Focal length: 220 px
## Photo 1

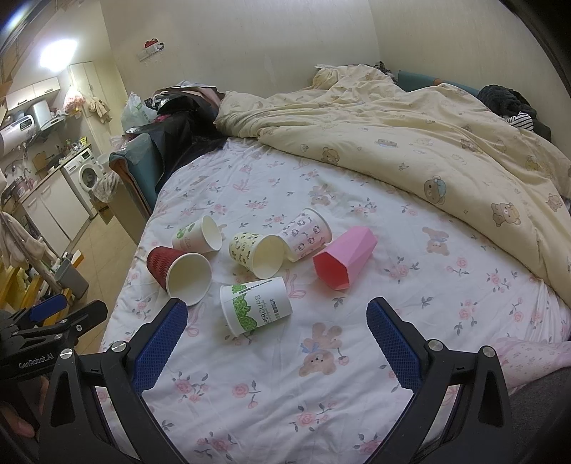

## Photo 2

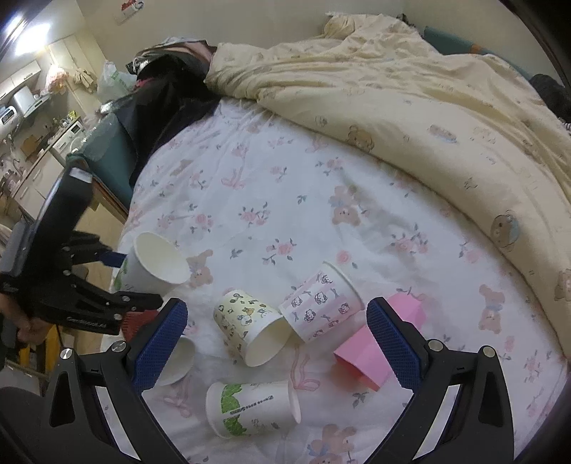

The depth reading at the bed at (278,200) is 358 mm.
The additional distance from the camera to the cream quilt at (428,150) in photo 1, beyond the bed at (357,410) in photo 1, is 226 mm.
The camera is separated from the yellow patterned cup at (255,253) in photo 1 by 310 mm.
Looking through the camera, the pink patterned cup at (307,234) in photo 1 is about 328 mm away.
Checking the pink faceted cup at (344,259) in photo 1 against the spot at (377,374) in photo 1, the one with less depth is the spot at (377,374) in photo 1.
